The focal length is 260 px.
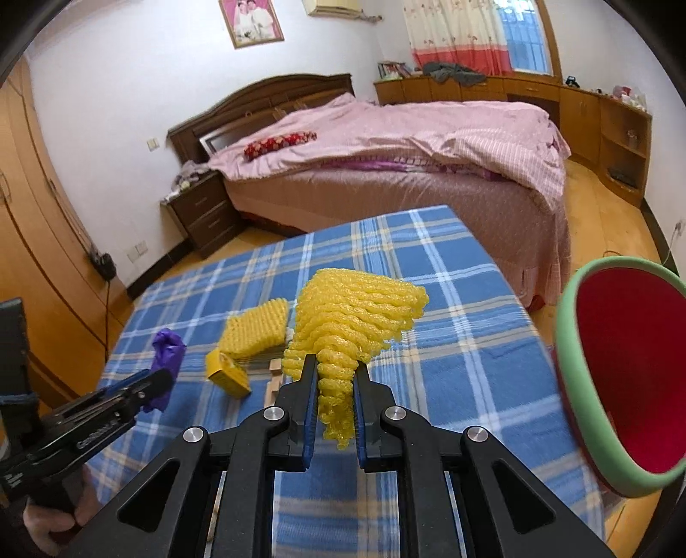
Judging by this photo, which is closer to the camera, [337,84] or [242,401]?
[242,401]

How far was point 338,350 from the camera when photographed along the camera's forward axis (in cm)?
11.0

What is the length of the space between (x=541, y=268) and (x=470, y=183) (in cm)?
30.5

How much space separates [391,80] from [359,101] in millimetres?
886

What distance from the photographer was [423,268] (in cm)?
26.6

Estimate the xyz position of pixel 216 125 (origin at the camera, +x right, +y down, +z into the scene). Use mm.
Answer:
(-963, -1343, 1643)

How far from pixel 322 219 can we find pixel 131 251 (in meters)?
1.549

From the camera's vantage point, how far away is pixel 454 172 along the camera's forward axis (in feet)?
2.130

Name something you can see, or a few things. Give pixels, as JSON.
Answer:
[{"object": "yellow foam fruit net", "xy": [355, 317]}]

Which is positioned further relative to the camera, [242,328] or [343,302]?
[242,328]

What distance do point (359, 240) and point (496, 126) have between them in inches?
40.76

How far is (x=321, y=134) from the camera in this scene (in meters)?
1.407

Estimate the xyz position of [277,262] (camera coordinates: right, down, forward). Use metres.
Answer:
(-0.081, -0.043, 0.352)

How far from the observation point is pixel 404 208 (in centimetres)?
80.6

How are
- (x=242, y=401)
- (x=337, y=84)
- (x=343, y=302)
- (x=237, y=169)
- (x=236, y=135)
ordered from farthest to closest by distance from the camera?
(x=337, y=84) → (x=236, y=135) → (x=237, y=169) → (x=242, y=401) → (x=343, y=302)

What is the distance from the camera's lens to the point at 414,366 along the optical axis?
0.190 meters

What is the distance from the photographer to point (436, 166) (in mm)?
684

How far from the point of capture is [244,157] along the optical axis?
148.3cm
